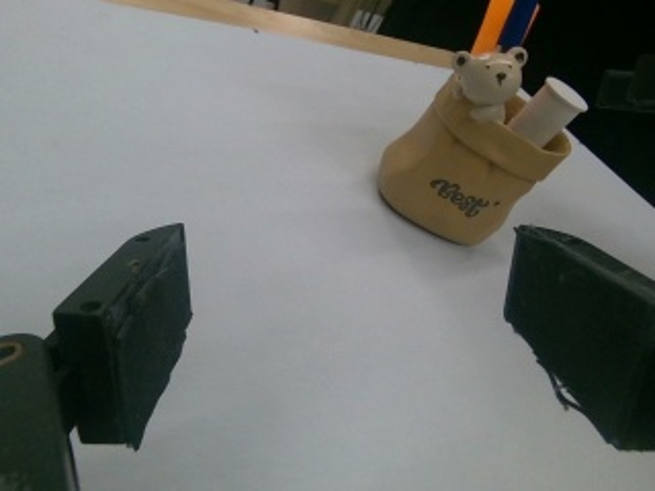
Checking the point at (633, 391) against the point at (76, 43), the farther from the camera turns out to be the point at (76, 43).
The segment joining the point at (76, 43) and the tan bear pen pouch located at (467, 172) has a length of 0.238 meters.
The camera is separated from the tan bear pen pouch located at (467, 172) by 0.245 meters.
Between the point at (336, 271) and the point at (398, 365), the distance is 0.054 meters.
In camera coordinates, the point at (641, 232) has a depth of 0.438 meters.
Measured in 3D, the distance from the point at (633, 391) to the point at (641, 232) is 0.445 meters.
